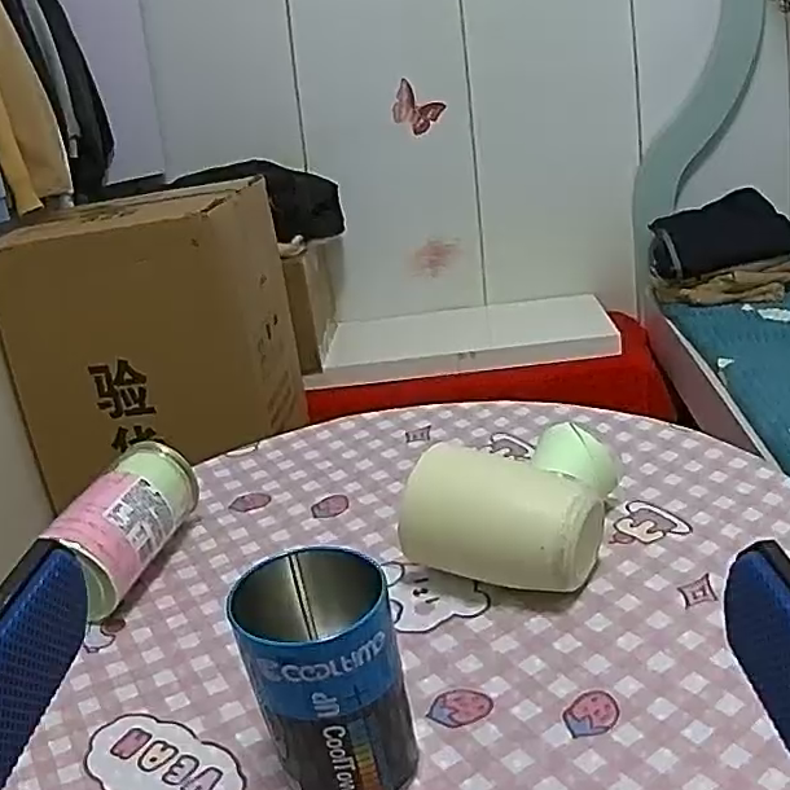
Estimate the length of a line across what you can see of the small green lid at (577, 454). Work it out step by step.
True size ≈ 5.9 cm
Endpoints: (539, 438), (620, 473)
Apparent size = √((620 - 539)² + (473 - 438)²) = 88 px
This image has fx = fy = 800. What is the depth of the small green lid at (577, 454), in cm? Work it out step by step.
Distance = focal length · true size / apparent size = 800 · 5.9 / 88 = 53.6 cm
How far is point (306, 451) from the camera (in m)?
0.674
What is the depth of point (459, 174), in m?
1.864
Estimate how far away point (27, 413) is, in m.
1.311
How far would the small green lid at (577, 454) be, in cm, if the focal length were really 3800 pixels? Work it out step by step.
Distance = focal length · true size / apparent size = 3800 · 5.9 / 88 = 254.8 cm
